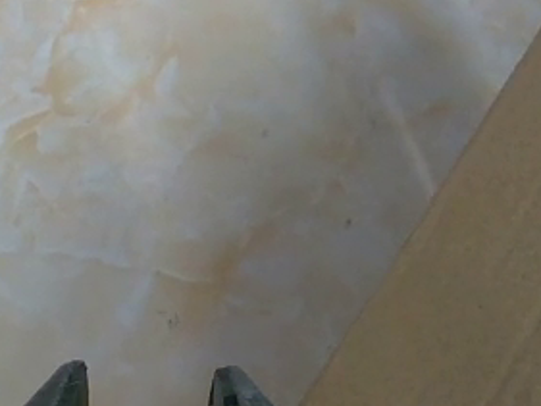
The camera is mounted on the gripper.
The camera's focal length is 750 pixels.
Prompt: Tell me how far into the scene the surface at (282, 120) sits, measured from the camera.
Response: about 33.2 cm

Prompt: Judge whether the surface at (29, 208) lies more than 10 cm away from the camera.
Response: yes

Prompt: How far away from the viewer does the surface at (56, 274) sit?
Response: about 28.8 cm

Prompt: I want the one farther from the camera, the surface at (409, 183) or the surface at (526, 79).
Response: the surface at (409, 183)

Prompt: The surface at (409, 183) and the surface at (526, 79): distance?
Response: about 16.8 cm

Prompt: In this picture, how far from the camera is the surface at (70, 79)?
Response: about 30.8 cm

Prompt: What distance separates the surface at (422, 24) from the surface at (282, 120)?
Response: about 8.3 cm

